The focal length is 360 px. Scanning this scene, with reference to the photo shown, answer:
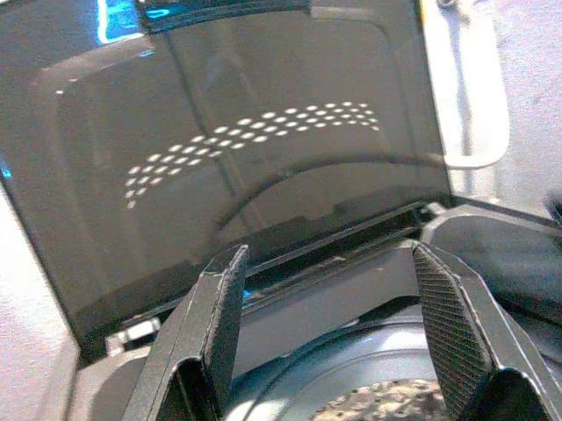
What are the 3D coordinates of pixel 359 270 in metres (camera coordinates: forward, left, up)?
(0.377, -0.085, -0.069)

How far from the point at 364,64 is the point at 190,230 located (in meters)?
0.25

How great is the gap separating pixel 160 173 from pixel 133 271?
93mm

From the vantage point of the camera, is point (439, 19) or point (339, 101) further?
point (439, 19)

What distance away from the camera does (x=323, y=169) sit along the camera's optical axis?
37.8 centimetres

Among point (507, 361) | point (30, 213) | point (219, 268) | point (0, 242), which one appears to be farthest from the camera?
point (0, 242)

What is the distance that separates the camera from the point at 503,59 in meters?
0.64

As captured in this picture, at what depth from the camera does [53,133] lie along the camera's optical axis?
0.28m

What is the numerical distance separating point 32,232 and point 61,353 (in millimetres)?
109

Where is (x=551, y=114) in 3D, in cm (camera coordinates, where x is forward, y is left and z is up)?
(59.9, -46.7, 15.8)

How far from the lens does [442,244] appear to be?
0.38 metres

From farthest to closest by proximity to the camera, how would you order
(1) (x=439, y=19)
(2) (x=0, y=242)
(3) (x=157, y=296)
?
(1) (x=439, y=19) → (2) (x=0, y=242) → (3) (x=157, y=296)

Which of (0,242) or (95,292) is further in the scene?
(0,242)

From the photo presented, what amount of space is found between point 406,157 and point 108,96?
1.017 feet

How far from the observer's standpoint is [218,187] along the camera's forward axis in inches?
13.40

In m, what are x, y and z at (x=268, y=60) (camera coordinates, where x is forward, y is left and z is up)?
(0.331, 0.011, 0.138)

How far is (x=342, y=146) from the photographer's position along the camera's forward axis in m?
0.38

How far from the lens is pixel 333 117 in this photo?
0.37 meters

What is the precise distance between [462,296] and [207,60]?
11.62 inches

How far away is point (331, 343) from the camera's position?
1.454 ft

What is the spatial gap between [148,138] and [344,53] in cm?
21.0

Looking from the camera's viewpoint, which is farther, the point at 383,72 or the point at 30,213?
the point at 383,72

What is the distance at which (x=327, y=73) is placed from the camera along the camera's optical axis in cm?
35.6
